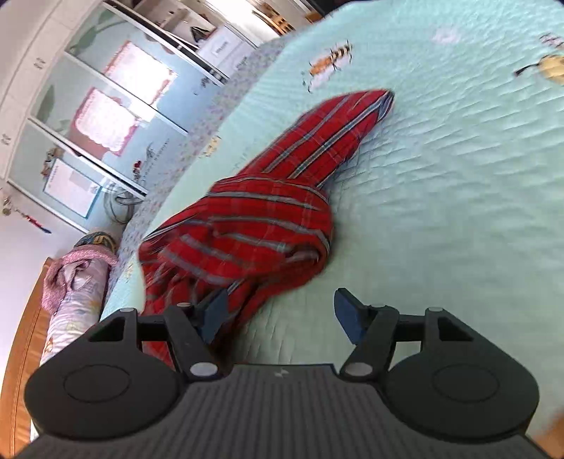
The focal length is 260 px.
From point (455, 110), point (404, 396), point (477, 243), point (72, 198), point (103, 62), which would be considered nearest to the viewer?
point (404, 396)

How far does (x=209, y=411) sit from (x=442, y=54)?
13.55 inches

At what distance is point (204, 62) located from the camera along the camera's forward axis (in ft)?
5.821

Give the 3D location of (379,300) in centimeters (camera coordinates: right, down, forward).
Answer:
(6.1, 4.4, 15.7)

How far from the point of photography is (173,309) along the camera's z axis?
0.285 ft

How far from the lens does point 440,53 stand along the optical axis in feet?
0.670

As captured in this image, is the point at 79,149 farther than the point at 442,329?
Yes

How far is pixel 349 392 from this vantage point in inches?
1.88

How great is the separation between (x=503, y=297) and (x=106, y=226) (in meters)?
2.917

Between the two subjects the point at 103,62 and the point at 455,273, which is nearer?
the point at 455,273

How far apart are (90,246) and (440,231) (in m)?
1.633

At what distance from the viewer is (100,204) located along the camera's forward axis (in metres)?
2.152

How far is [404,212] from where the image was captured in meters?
0.173

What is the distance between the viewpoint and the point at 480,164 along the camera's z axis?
138 millimetres

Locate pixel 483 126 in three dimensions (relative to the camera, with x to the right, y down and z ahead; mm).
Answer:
(150, -80, 143)

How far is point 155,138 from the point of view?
207.7cm

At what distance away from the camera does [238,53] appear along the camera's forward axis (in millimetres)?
1807

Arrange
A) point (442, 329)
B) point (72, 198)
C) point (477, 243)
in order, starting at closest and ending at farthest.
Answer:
point (442, 329)
point (477, 243)
point (72, 198)

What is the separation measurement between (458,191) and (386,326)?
0.406ft

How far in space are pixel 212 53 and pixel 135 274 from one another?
75.54 inches

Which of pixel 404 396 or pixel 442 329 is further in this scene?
pixel 442 329

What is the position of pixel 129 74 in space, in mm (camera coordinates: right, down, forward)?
(-1352, -1370, 1649)

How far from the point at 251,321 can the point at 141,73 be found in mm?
2396
